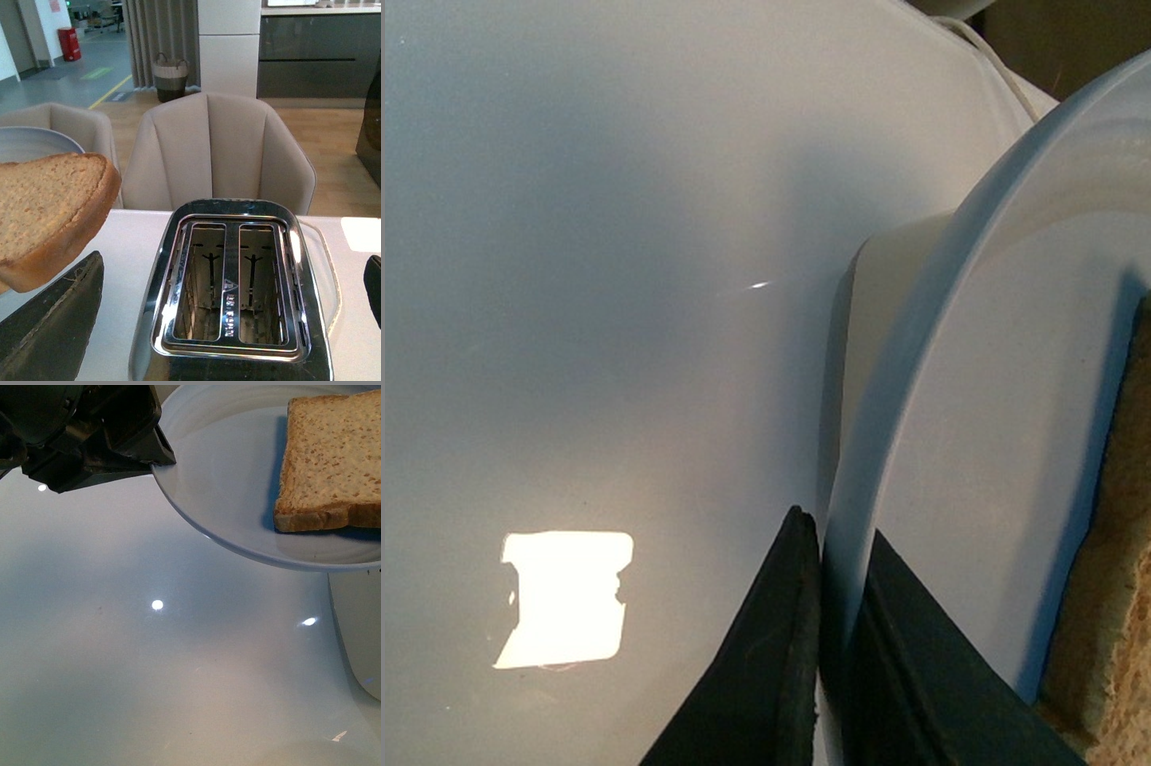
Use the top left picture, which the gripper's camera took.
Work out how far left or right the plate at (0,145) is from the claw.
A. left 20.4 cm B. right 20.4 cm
A

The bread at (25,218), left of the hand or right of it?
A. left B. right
A

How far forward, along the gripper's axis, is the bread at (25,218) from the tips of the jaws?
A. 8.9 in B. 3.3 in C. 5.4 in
B

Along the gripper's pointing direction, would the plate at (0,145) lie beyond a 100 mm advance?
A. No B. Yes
B

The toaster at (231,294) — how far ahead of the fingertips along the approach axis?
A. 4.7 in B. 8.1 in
A

